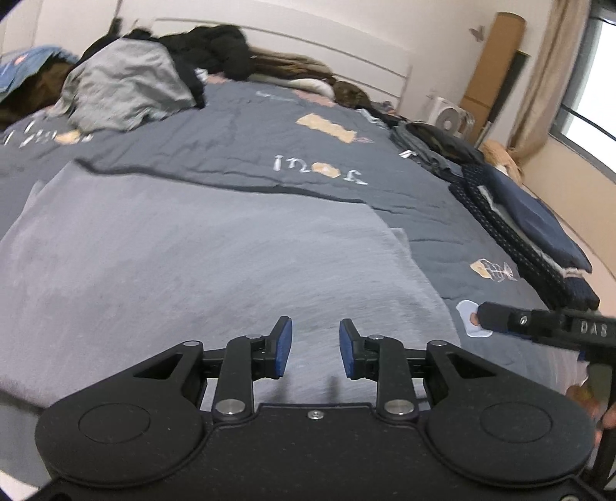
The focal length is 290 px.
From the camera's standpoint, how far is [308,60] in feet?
4.34

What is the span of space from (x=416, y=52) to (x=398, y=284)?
2.04 m

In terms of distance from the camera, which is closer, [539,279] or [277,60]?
[539,279]

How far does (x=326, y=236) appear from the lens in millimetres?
326

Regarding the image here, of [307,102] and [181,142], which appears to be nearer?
[181,142]

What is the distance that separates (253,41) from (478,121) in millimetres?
1600

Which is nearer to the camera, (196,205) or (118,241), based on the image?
(118,241)

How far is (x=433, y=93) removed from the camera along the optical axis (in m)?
1.79

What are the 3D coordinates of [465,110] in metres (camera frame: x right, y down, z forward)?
(1.117, -1.069, 1.742)

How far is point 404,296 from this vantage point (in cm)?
26.9

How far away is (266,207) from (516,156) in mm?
1737

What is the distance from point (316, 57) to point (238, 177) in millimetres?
1520

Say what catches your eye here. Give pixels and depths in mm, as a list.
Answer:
- headboard (346, 62): 1537 mm
- fan (446, 115): 1659 mm
- light grey garment (200, 262): 241 mm
- dark grey quilt (269, 153): 540 mm

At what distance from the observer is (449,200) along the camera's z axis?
678mm

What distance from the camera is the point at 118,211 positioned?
0.830 feet

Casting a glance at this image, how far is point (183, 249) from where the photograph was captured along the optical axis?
24.5cm

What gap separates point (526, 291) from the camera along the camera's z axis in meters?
0.45

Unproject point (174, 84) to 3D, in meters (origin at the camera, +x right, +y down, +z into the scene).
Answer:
(-0.344, -0.416, 0.555)
